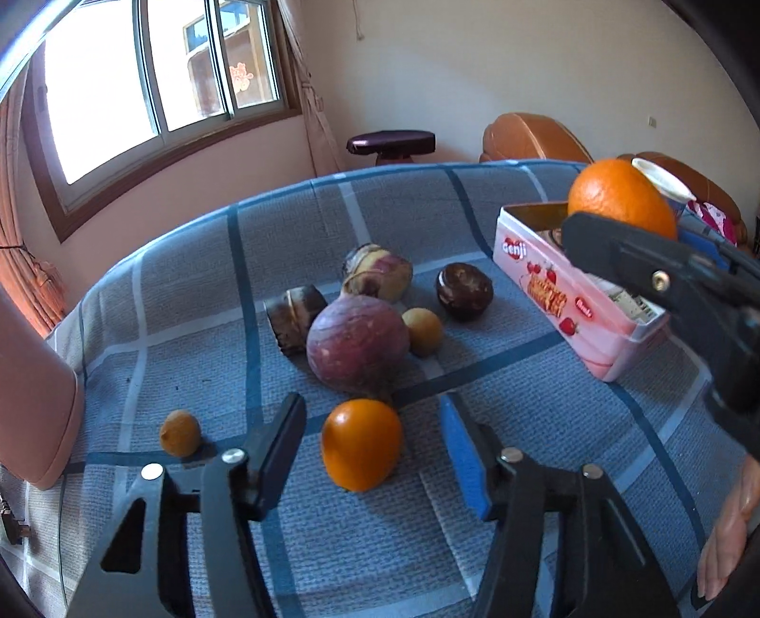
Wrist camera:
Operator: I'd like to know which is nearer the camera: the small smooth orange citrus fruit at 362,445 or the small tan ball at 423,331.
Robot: Should be the small smooth orange citrus fruit.
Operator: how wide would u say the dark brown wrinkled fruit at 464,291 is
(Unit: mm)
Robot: It's about 39 mm across.
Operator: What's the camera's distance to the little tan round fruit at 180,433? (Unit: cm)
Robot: Maybe 12.5 cm.
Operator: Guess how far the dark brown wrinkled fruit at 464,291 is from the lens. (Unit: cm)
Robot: About 17.6 cm from the camera.
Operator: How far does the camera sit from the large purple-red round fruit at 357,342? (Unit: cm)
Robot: The large purple-red round fruit at 357,342 sits about 12.6 cm away.
